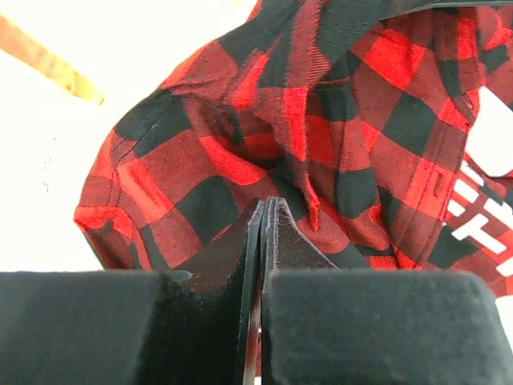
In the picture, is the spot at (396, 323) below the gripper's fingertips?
Yes.
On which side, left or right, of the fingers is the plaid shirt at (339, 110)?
Should be right.
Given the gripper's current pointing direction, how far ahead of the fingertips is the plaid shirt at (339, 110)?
Estimated 0.091m.
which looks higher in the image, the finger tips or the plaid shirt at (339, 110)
In the image, the plaid shirt at (339, 110) appears higher than the finger tips.
